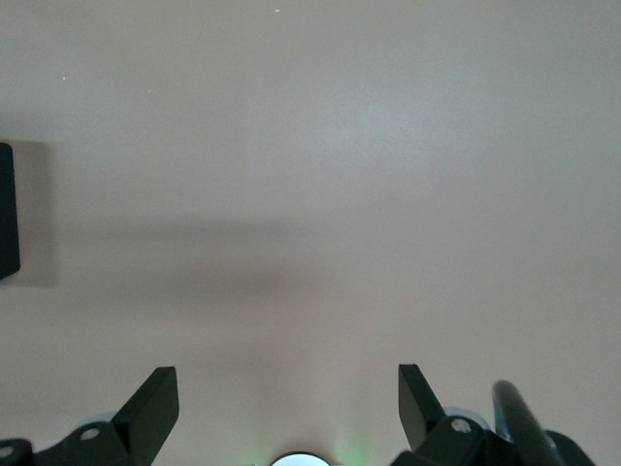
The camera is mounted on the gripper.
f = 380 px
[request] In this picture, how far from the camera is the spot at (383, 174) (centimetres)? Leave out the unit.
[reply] 62.8
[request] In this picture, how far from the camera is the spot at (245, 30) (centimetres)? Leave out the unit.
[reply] 58.9
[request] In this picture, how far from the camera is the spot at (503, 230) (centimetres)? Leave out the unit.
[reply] 64.4
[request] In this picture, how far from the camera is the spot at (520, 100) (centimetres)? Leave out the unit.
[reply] 60.4
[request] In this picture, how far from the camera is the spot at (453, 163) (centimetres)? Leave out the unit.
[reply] 62.4
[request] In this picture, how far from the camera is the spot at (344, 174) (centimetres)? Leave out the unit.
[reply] 62.9
